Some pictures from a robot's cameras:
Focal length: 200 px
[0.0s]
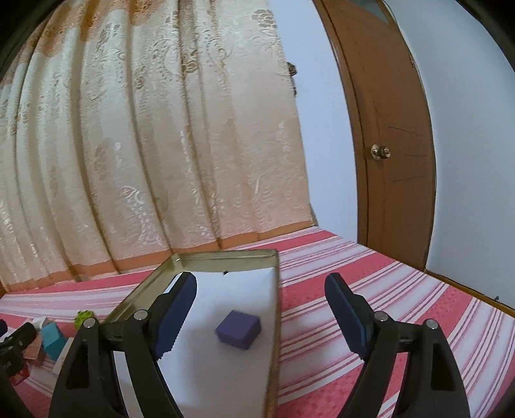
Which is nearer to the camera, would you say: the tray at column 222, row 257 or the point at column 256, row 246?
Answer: The tray at column 222, row 257.
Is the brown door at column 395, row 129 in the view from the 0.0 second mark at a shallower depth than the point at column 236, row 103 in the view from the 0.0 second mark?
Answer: No.
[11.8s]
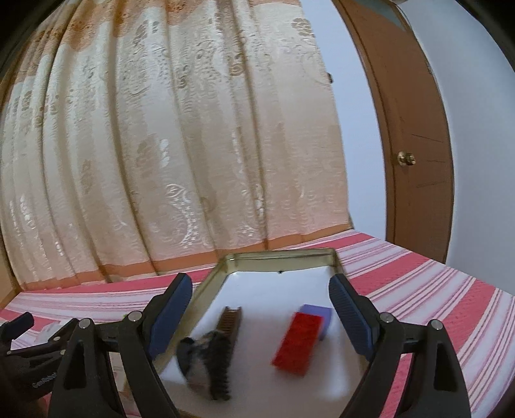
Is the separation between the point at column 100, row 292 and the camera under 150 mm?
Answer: No.
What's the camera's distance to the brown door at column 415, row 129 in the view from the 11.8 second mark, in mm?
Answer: 627 mm.
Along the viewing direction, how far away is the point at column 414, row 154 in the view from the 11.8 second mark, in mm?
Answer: 643 mm.
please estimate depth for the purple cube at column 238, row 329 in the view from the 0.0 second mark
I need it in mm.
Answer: 189 mm.
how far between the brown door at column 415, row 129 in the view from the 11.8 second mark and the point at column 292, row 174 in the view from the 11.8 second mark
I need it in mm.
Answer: 751 mm.
